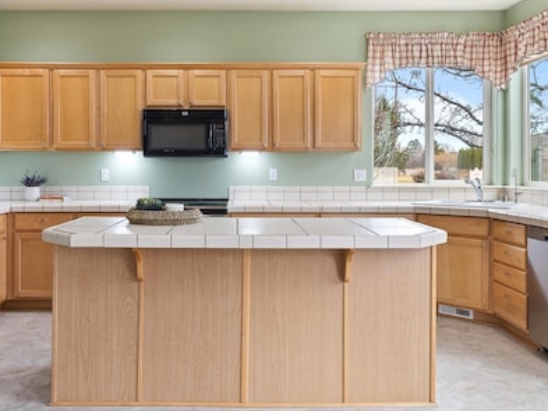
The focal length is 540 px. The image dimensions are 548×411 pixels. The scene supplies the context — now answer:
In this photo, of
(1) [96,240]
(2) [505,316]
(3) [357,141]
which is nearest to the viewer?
(1) [96,240]

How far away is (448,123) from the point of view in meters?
5.21

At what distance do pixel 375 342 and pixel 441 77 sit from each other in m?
3.27

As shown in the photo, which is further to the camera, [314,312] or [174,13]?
[174,13]

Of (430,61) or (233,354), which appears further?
(430,61)

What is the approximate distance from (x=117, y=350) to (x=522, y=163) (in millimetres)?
3862

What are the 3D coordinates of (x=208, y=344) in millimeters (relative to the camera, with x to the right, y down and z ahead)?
(-323, 675, 2650)

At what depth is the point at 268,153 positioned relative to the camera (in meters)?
5.01

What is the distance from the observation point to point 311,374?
2.71 metres

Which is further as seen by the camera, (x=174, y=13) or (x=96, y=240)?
(x=174, y=13)

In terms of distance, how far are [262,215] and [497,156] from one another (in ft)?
7.52

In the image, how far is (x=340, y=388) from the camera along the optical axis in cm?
272

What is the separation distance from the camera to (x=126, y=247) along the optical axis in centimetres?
234

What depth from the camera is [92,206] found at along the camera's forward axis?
4370 mm

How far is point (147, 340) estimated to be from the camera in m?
2.62

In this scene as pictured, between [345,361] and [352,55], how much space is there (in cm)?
318

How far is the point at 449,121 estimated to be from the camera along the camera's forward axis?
521cm

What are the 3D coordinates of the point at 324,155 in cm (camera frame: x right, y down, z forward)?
(46, -47, 506)

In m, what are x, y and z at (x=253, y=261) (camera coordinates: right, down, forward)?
(-0.11, 0.27, 2.64)

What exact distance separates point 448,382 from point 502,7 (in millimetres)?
3477

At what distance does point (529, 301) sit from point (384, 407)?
1.53 meters

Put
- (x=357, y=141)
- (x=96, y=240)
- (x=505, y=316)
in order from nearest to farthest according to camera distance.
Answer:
1. (x=96, y=240)
2. (x=505, y=316)
3. (x=357, y=141)

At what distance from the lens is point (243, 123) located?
15.3ft
